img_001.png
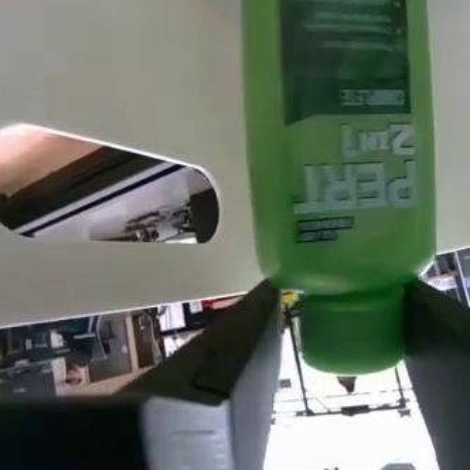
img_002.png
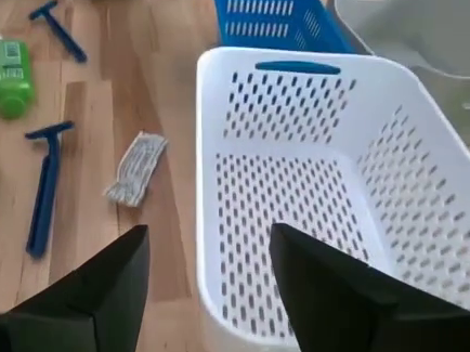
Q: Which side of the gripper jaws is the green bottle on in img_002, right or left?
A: left
